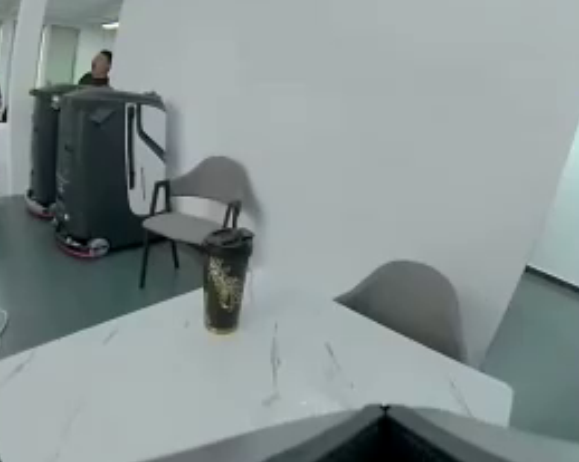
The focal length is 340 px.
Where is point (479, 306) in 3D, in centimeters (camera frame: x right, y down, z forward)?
(84.0, 34.9, 132.9)

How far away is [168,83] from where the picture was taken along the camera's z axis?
253.8cm

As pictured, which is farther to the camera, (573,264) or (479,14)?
(573,264)

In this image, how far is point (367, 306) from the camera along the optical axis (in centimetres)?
99.3

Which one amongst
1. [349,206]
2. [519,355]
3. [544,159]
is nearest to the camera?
[544,159]

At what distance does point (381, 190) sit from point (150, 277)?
4.956ft

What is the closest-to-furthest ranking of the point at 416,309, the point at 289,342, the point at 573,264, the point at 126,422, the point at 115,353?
1. the point at 126,422
2. the point at 115,353
3. the point at 289,342
4. the point at 416,309
5. the point at 573,264

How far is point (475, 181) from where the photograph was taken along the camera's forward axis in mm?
1258

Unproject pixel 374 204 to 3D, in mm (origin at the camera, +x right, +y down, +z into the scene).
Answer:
(404, -132, 1589)

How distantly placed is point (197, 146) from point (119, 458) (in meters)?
2.233

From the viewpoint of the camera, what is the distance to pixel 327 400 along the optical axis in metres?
0.517

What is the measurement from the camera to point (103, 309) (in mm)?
1783

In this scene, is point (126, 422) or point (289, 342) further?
point (289, 342)

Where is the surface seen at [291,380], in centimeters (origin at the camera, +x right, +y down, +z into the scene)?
(-0.4, 25.5, 55.5)

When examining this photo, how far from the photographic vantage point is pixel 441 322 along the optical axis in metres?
0.883

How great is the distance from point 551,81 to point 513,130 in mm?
253

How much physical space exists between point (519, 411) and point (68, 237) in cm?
302.9

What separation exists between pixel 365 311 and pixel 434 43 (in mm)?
1173

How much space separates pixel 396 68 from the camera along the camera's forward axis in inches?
55.03

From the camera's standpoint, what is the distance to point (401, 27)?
1349mm

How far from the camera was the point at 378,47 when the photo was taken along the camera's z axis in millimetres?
1439

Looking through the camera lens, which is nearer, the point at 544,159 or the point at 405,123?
the point at 544,159

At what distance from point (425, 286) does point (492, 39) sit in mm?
1064
